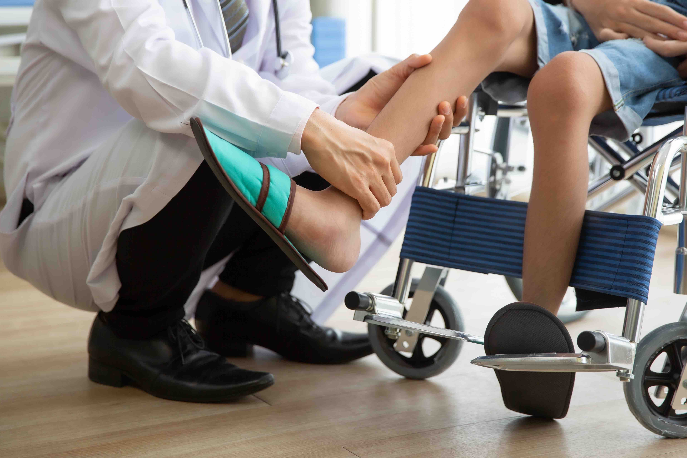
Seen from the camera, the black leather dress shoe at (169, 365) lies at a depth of 168.0 centimeters.
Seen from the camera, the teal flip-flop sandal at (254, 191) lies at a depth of 139.7 centimeters.
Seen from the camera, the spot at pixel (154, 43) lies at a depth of 148.1 centimeters.
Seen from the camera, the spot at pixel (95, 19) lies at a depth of 152.5 centimeters.
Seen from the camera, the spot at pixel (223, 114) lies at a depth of 146.0 centimeters.
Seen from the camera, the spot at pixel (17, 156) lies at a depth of 170.9 centimeters.
